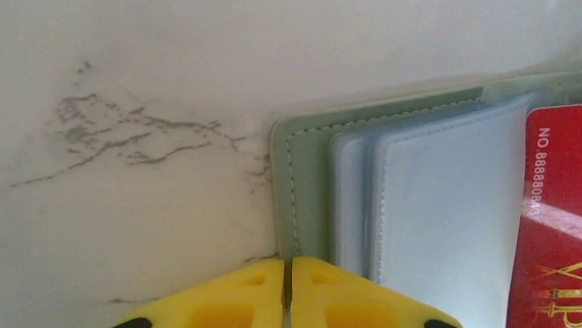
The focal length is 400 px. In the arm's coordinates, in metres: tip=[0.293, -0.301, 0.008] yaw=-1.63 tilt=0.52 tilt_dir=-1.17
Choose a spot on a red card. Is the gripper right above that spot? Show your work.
Red card: pixel (559, 308)
Spot straight below the gripper: (286, 278)
Gap right in the picture ≈ 0.084 m
Gap up in the picture ≈ -0.023 m
Picture right, in the arm's axes = (cos(yaw), sin(yaw)) = (cos(-1.63), sin(-1.63)) = (-0.059, -0.998)
Picture up, in the arm's axes = (-sin(yaw), cos(yaw)) = (0.998, -0.059)
Move = gap right × picture right + gap up × picture up = 0.084 × (-0.059, -0.998) + (-0.023) × (0.998, -0.059) = (-0.028, -0.082) m
Goal = tip + move = (0.293, -0.301) + (-0.028, -0.082) = (0.265, -0.383) m
Length of the move = √((-0.028)² + (-0.082)²) = 0.087 m
Lined up (within 0.02 m)? 0.087 ≥ 0.02, so no
